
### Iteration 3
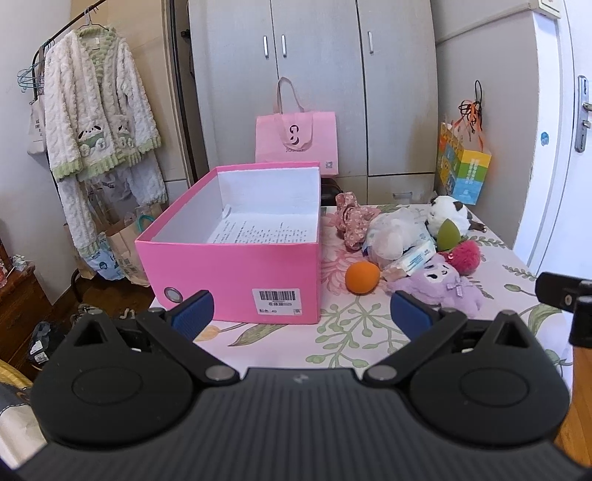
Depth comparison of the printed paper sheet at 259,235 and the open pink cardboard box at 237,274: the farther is the printed paper sheet.

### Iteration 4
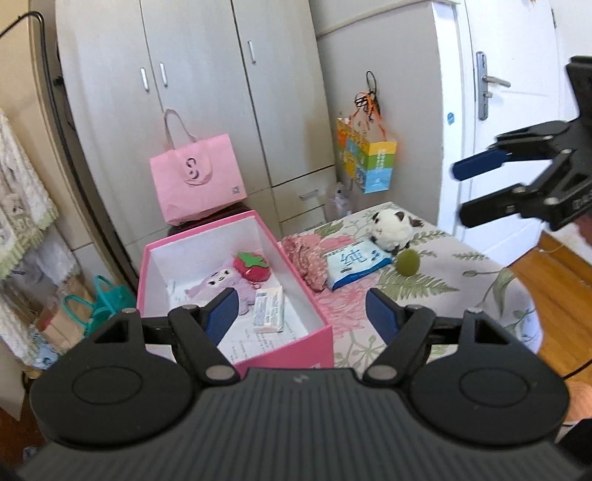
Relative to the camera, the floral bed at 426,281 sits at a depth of 41 cm.
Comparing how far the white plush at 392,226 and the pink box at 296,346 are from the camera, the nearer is the pink box.
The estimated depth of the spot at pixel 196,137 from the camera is 97 cm.
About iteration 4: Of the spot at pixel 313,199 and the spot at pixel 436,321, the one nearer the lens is the spot at pixel 436,321.
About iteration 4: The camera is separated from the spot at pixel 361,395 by 5 cm.
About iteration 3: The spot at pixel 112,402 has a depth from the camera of 4 cm.
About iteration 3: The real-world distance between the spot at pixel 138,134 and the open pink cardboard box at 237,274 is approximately 109 cm.
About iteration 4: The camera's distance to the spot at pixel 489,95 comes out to 61 cm.
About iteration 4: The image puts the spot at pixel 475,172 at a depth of 21 cm.
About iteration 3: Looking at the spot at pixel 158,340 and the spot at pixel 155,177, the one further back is the spot at pixel 155,177.
